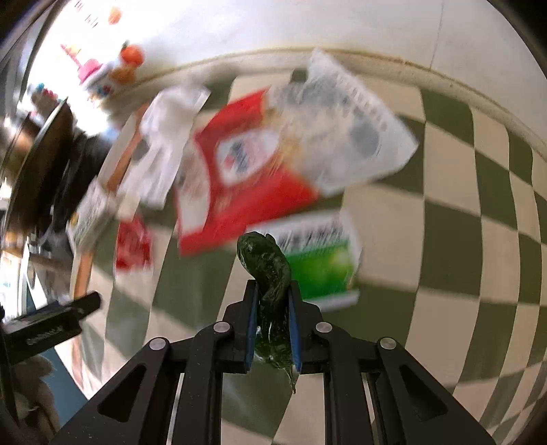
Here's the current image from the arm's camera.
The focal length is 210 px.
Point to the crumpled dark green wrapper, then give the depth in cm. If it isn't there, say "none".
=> x=268, y=270, 11 centimetres
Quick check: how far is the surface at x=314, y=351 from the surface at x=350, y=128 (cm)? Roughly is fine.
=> 21 centimetres
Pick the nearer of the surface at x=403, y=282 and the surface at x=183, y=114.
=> the surface at x=403, y=282
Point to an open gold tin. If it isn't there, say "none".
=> none
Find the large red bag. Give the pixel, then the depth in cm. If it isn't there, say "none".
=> x=239, y=178, 22 centimetres
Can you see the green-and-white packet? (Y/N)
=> Y
